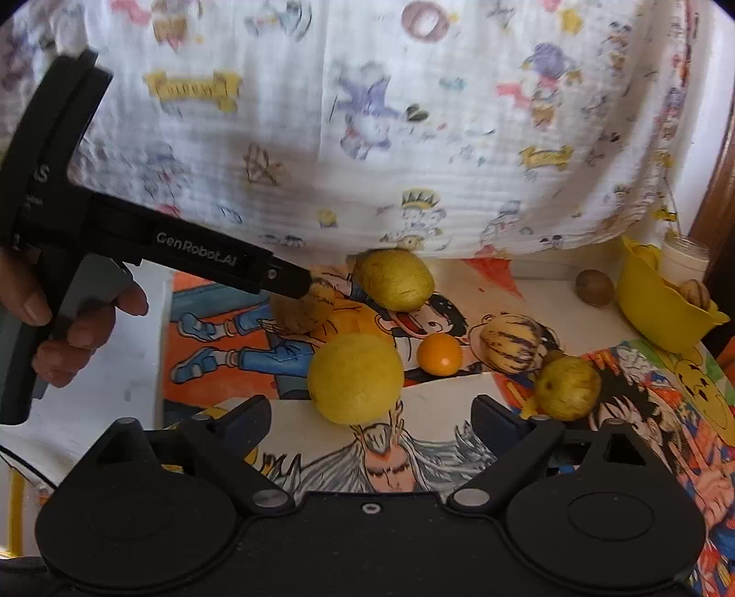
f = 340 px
Give the depth of the surface at <84, 295> relative to the camera. (Unit: inches) Leave out the unit.
Answer: 4.1
For this photo, is the yellow lemon located at <356, 379> or the surface at <254, 480> closer to the camera?
Answer: surface at <254, 480>
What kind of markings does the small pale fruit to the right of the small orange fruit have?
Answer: Dark stripes and blotches
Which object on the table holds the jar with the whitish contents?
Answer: The yellow basket-like container
Can you tell me whether the surface at <144, 364> or the cartoon-print mat located at <221, 331> is closer to the camera?
Answer: surface at <144, 364>
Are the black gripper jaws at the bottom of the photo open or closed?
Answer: Open
So how far away from us is the surface at <513, 467> in this picture in inches? Leave out the unit.
Answer: 2.6
